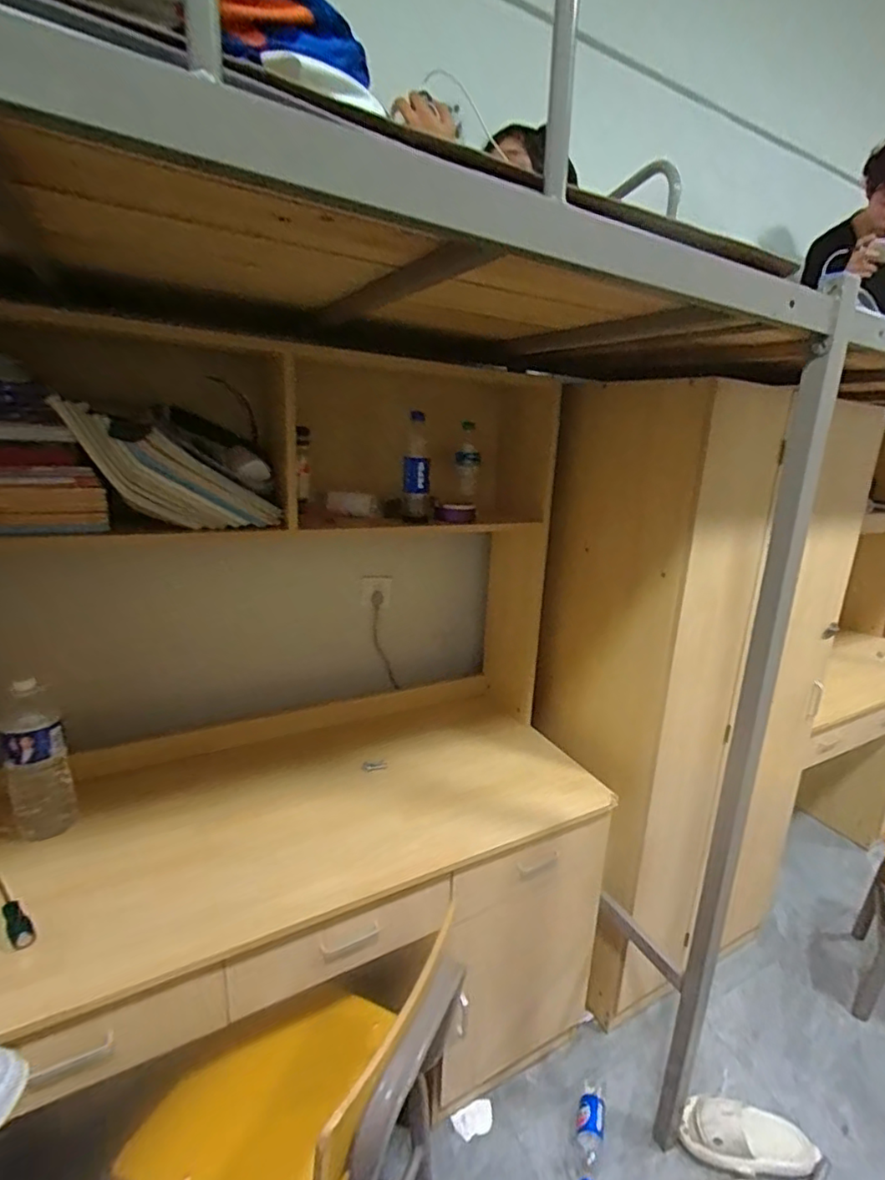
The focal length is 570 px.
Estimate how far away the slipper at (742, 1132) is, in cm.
124.6
